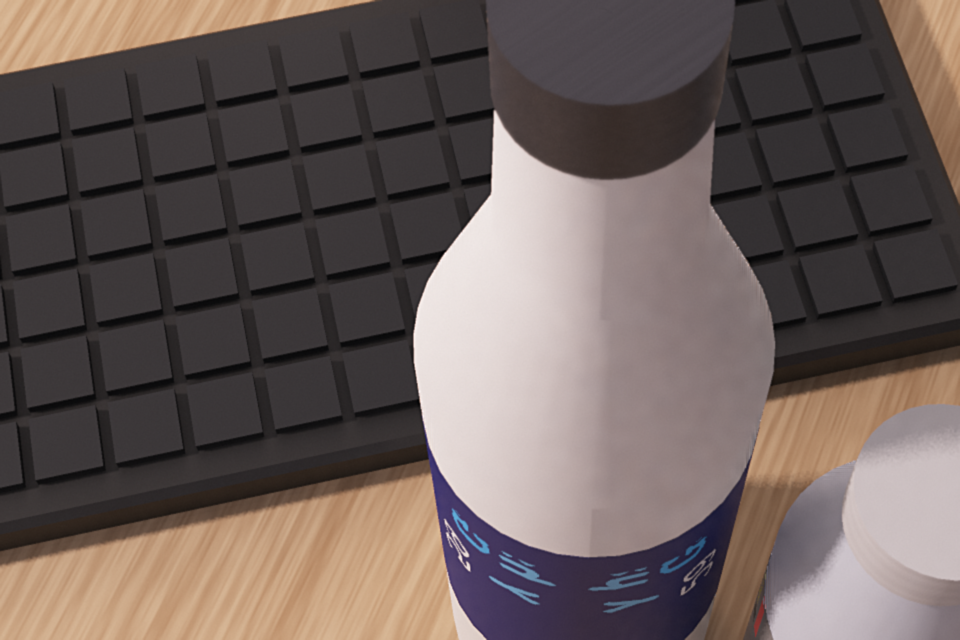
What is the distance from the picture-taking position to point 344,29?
485 mm

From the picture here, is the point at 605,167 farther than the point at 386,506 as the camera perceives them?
No

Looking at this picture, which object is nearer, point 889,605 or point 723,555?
point 889,605

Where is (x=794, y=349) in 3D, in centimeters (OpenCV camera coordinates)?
(7.6, 0.7, 43.8)

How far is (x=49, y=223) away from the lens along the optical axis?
0.458m

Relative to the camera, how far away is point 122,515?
43.1 centimetres

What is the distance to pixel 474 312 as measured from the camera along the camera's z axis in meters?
0.277

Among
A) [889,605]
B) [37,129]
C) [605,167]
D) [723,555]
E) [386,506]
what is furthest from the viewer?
[37,129]

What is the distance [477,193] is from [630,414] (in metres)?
0.189

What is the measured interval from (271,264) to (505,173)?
0.214m

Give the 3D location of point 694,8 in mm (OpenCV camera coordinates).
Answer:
(26, -37, 219)

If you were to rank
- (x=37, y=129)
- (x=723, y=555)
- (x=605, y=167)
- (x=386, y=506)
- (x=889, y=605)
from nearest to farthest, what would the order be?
(x=605, y=167) → (x=889, y=605) → (x=723, y=555) → (x=386, y=506) → (x=37, y=129)

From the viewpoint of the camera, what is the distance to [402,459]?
438 mm

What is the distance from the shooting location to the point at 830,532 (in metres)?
0.310

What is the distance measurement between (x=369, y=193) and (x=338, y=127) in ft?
0.071

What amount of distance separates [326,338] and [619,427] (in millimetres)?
175

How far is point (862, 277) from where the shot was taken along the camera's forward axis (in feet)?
1.453

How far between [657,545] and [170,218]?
0.193m

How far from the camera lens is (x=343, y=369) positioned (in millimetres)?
440

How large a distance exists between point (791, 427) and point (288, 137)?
147 millimetres

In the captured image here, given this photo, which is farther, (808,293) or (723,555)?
(808,293)

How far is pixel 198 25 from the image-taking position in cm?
50.4

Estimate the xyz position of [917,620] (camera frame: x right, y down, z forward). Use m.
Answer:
(0.072, 0.050, 0.302)
